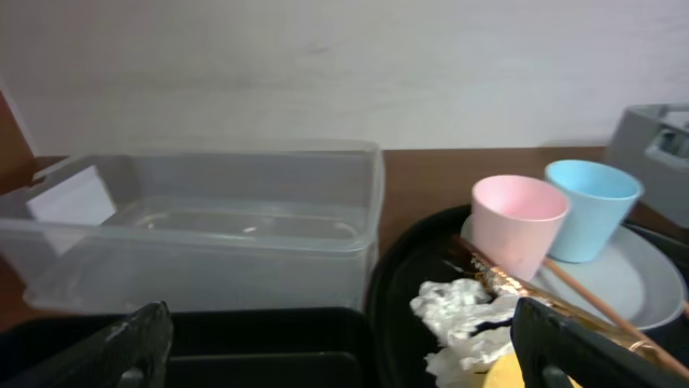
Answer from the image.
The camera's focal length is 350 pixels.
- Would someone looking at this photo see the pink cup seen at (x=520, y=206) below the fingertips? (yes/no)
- no
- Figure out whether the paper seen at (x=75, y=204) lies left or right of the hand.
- left
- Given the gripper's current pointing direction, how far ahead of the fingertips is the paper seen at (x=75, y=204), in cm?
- about 24 cm
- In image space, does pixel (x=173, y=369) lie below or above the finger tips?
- below
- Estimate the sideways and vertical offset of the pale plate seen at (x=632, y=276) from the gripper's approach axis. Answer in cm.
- 28 cm to the right and 14 cm down
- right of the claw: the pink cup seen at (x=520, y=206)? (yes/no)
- yes
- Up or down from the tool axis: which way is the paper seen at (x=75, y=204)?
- down
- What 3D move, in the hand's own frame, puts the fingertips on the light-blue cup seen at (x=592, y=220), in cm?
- 22 cm to the right, 9 cm down and 20 cm forward
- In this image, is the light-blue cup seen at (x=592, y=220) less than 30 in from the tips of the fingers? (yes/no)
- yes
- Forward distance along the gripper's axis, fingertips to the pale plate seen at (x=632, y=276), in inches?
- about 8 in
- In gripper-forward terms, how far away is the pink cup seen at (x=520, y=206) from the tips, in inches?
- about 9 in
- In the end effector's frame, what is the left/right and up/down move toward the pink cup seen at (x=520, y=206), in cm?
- 16 cm to the right and 8 cm down
